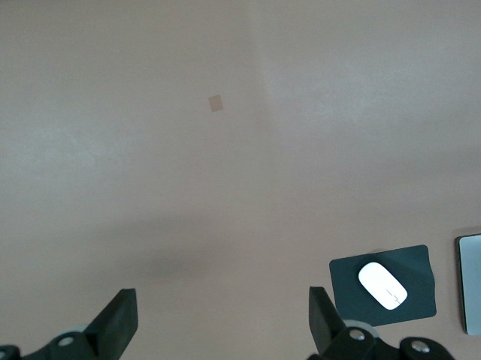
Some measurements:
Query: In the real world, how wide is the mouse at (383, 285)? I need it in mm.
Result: roughly 58 mm
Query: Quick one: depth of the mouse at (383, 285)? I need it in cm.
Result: roughly 58.9 cm
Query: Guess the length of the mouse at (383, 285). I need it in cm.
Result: roughly 10.8 cm
